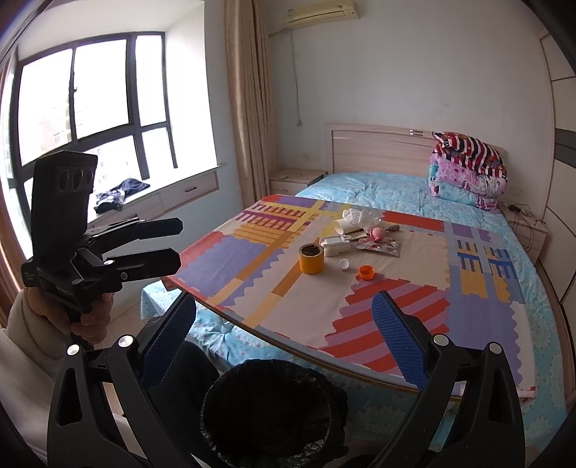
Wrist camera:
Operator: What distance is point (322, 89) from the camera at? A rough figure will do.
Robot: Roughly 1.9 m from the viewpoint.
Operator: Distance of point (384, 115) from the lens? A rough figure will do.
Robot: Its depth is about 1.7 m.
Operator: What distance is point (143, 168) from the camera at? A rough figure will do.
Robot: Somewhere near 1.8 m.
Operator: Camera-to-point (399, 111) range? A rough figure will do.
Robot: Maybe 1.6 m.
Operator: distance point (322, 128) and point (399, 111)
A rough figure will do.
Robot: It's about 0.8 m.
Operator: Is the gap between the camera and point (322, 128) smaller than 0.9 m?
Robot: no
Operator: distance point (384, 115) and point (322, 89)
A rough figure will do.
Robot: approx 0.7 m
